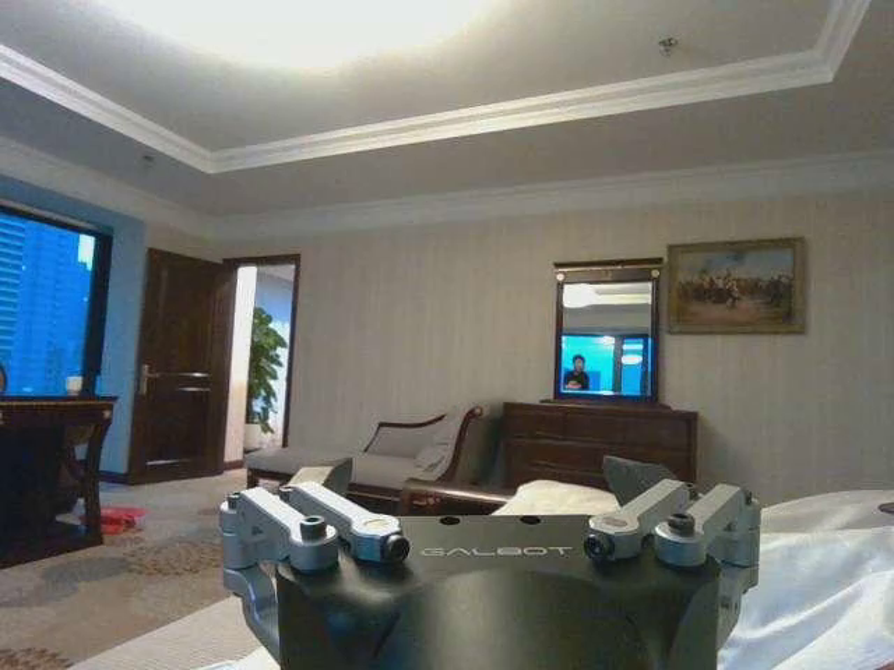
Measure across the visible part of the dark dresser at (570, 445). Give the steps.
True size ≈ 113.6 cm
Opposite edges: (502, 445), (696, 445)
Size in the image = 696 − 502 = 194 px
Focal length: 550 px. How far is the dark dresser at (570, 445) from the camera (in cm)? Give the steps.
Depth = focal length × true size / size in the image = 550 × 113.6 / 194 = 322.1 cm
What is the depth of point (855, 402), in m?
3.19
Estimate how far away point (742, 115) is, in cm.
290.3
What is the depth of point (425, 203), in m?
4.42
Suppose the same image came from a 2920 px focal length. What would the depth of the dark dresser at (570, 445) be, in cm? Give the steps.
Depth = focal length × true size / size in the image = 2920 × 113.6 / 194 = 1709.9 cm
